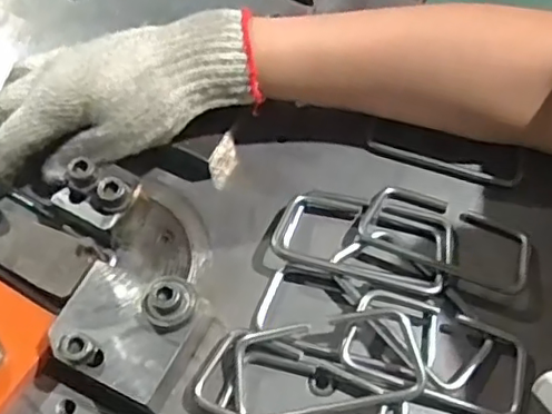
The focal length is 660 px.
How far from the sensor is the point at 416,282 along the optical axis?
39.6cm

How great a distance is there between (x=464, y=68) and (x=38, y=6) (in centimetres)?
32.6

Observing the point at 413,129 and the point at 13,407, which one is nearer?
the point at 13,407

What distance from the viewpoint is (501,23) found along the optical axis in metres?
0.403

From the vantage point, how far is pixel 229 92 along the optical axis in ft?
1.326

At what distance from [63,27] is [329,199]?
0.250m

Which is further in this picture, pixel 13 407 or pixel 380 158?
pixel 380 158

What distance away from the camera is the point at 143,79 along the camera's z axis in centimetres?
39.1

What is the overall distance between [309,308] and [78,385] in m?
0.140

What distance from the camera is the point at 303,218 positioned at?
0.427 meters

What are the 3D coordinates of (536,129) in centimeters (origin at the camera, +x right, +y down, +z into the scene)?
(16.5, -4.9, 40.8)

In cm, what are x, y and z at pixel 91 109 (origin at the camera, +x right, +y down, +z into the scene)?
(-10.7, -5.6, 39.8)

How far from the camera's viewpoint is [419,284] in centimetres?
39.4

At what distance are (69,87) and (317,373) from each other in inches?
8.61

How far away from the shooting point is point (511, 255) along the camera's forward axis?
1.330 ft

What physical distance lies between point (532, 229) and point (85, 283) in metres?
0.276

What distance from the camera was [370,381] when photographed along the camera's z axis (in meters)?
0.364

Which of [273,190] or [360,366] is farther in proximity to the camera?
[273,190]

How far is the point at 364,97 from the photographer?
42.1 cm

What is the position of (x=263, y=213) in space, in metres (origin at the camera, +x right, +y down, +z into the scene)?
(-0.008, 0.004, 0.433)

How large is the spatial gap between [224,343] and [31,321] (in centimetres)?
11.1
